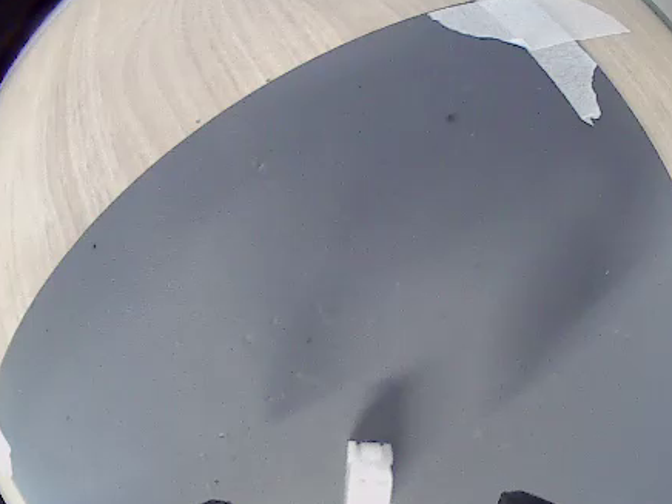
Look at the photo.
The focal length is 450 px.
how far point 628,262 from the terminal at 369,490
Looks like 10.5 centimetres.

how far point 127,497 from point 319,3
Looks like 19.5 centimetres.

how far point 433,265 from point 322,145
Looks like 4.6 centimetres.

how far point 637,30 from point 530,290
Looks like 17.1 centimetres.

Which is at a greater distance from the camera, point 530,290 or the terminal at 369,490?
The farther one is point 530,290.

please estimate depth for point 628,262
About 11.2 centimetres from the camera.

